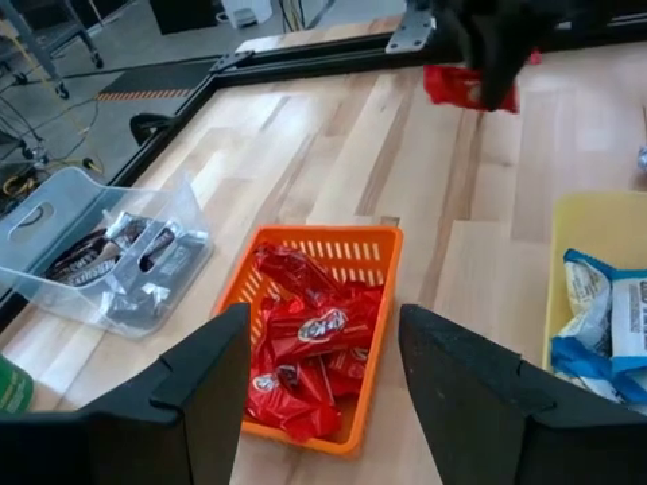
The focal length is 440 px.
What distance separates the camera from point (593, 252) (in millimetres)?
284

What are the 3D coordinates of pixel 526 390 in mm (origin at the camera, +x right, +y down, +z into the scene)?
(30, 22, 67)

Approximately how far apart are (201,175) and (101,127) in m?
3.119

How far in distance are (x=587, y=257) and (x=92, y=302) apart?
346 millimetres

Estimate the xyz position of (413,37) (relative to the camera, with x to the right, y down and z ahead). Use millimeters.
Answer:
(117, -271, 588)

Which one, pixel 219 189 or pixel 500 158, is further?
pixel 219 189

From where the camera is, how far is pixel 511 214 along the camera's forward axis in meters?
0.363

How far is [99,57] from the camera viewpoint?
4.306 meters

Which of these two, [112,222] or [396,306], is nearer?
[396,306]

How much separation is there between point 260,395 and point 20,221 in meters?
0.346

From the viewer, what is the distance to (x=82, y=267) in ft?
1.431

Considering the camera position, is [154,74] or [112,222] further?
[154,74]

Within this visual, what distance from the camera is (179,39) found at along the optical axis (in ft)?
13.525

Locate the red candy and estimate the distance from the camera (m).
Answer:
(461,89), 0.366 m

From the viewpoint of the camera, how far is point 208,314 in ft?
1.200

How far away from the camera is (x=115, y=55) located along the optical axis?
14.257ft

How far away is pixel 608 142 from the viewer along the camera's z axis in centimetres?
39.4

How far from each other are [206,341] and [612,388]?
0.223 meters
